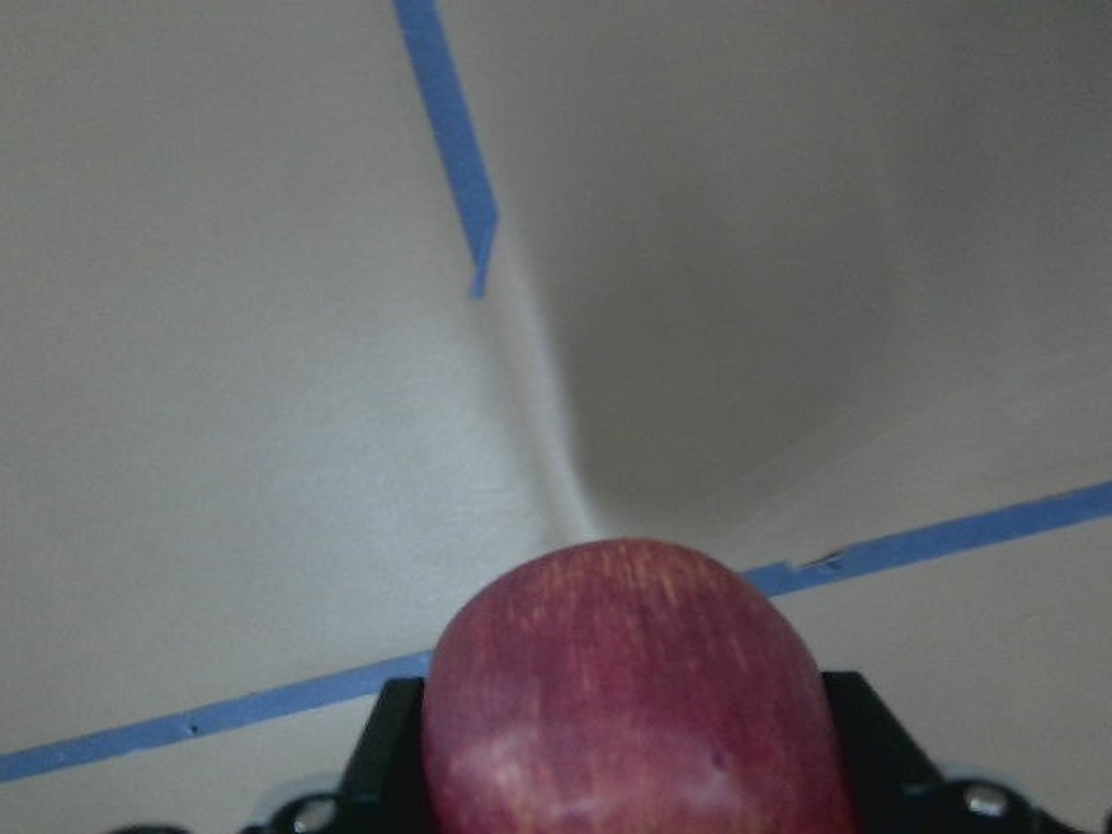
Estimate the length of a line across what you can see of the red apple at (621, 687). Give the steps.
True size: about 6.6 cm
Edge pixels: (426, 687), (820, 687)
Apparent size = 820 - 426 = 394 px
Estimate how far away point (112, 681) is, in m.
0.251
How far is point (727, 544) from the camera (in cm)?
22.3
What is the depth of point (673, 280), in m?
0.204
